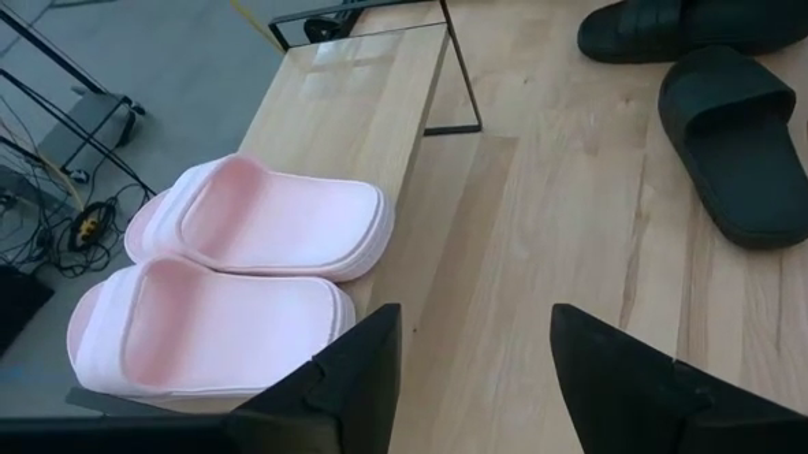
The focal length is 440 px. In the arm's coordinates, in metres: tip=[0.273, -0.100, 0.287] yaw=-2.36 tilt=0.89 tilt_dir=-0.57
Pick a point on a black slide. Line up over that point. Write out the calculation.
Black slide: pixel (728, 103)
Spot straight below the gripper: (549, 448)
Offset right in the image ~ 0.197 m
Offset up in the image ~ 0.279 m
Image right, in the arm's axes = (cos(yaw), sin(yaw)) = (cos(-2.36), sin(-2.36)) = (-0.710, -0.704)
Image up, in the arm's axes = (-sin(yaw), cos(yaw)) = (0.704, -0.710)
Move = offset right * image right + offset up * image up = 0.197 * (-0.710, -0.704) + 0.279 * (0.704, -0.710) = (0.057, -0.337) m
Target = tip + move = (0.273, -0.100) + (0.057, -0.337) = (0.330, -0.437) m
Distance to move = sqrt(0.057**2 + (-0.337)**2) = 0.342 m
Already lined up (within 0.02 m)? 0.342 >= 0.02, so no
